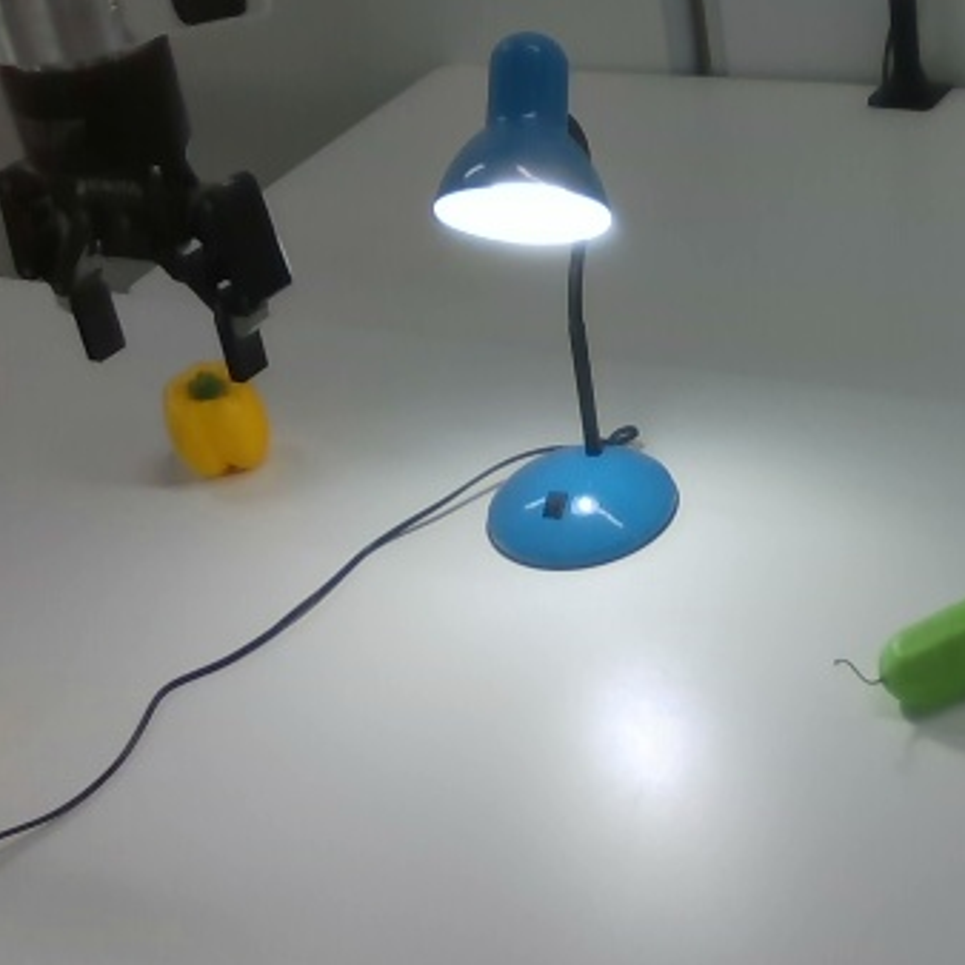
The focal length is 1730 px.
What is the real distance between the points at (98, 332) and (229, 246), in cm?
12.7
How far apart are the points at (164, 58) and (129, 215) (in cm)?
7.5
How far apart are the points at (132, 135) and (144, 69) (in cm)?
3.0
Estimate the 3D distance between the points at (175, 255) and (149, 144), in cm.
5.4
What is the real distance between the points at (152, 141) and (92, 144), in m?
0.03
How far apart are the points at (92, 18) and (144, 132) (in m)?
0.06
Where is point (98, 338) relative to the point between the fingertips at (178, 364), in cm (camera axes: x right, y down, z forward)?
-4.3, -1.4, 0.8
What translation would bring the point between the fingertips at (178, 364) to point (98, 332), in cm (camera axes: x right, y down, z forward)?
-4.3, -1.6, 0.8
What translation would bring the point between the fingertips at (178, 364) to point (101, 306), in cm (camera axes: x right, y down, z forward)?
-4.2, -3.0, 0.7
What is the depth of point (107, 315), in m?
0.89
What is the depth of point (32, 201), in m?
0.85
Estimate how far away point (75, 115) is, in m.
0.77
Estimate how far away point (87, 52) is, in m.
0.76
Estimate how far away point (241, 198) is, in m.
0.81
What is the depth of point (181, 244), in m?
0.83
